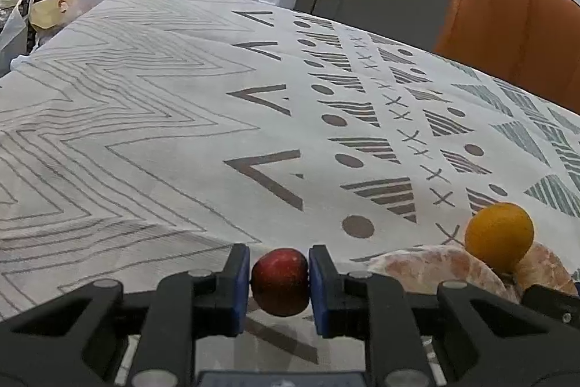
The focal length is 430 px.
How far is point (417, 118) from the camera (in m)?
0.343
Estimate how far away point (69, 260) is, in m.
0.159
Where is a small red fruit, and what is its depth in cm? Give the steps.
Position in the image: (281, 281)
Edge pixels: (279, 248), (279, 316)
Size in the image = 316 - 248 = 68 px
Actual size ≈ 2.2 cm
Distance from the camera = focal length × actual size / size in the image = 430 × 2.2 / 68 = 13.9 cm
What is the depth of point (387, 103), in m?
0.350
